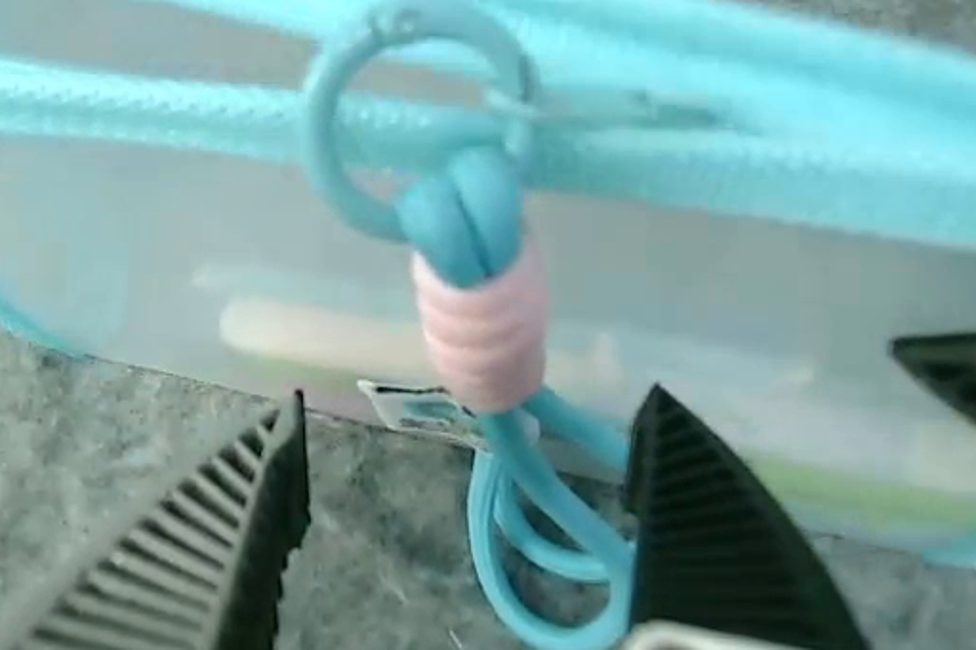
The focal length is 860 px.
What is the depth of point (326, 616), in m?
0.182
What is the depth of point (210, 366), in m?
0.196
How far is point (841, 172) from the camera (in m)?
0.084
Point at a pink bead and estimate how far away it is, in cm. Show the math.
Position in the image: (473, 319)
Edges: (423, 336), (546, 322)
Size in pixels = √((546 - 423)² + (336 - 322)²) = 124 px
Actual size ≈ 1.4 cm
Depth = focal length × actual size / size in pixels = 860 × 1.4 / 124 = 9.7 cm
